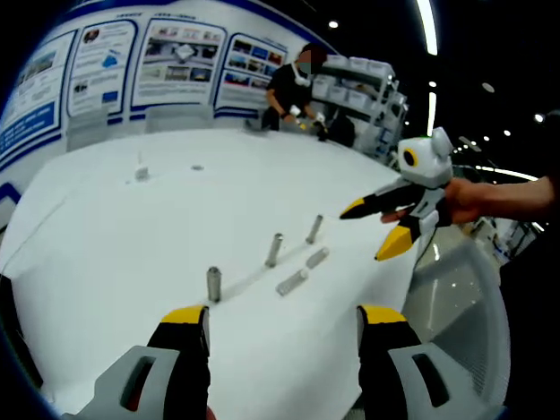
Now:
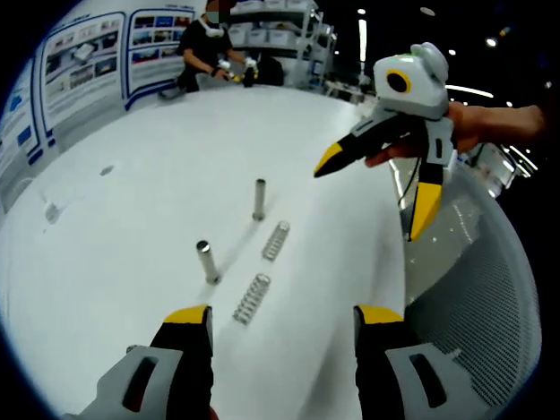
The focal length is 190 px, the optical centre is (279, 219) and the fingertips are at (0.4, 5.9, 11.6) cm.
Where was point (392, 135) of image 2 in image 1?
[406, 201]
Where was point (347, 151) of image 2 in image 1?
[367, 205]
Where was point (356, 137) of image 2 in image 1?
[376, 196]
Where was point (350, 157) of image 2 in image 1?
[368, 210]
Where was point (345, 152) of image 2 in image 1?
[365, 205]
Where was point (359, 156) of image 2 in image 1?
[376, 211]
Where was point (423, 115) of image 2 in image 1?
[424, 185]
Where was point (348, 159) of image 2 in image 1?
[366, 211]
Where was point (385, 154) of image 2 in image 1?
[396, 214]
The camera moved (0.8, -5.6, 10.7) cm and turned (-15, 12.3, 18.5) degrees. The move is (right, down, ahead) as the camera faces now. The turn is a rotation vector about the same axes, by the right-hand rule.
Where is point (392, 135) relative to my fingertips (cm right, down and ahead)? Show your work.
In image 1: (406, 201)
Lens distortion: too large to triangulate
Depth by eye ≈ 17.8 cm
Right of the camera ≈ 13.2 cm
Down from the camera ≈ -9.8 cm
Offset = (right, down, depth) − fingertips = (13.2, -9.8, 17.8) − (0.4, 5.9, 11.6) = (12.8, -15.7, 6.2) cm
Between the fingers? no
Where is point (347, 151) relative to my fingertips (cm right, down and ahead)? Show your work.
In image 1: (367, 205)
Lens distortion: too large to triangulate
Depth by eye ≈ 19.7 cm
Right of the camera ≈ 7.6 cm
Down from the camera ≈ -7.7 cm
Offset = (right, down, depth) − fingertips = (7.6, -7.7, 19.7) − (0.4, 5.9, 11.6) = (7.2, -13.6, 8.1) cm
Between the fingers? no
